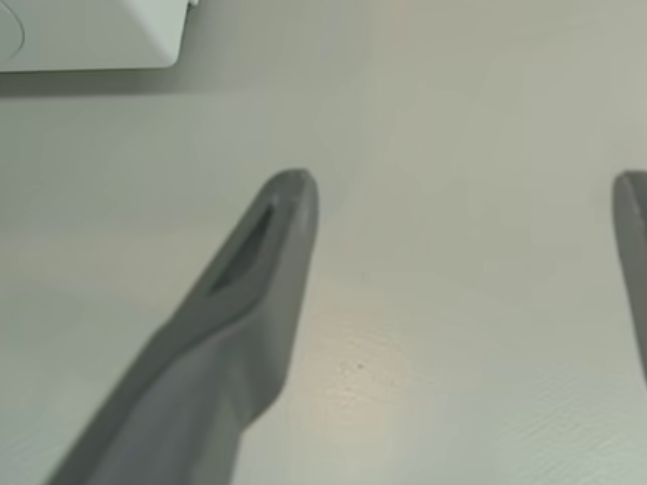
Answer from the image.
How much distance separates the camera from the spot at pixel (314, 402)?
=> 34.7 cm
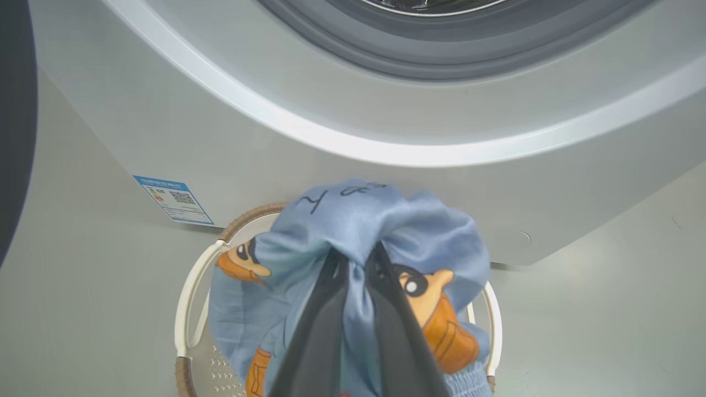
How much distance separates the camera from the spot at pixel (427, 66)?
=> 20.3 cm
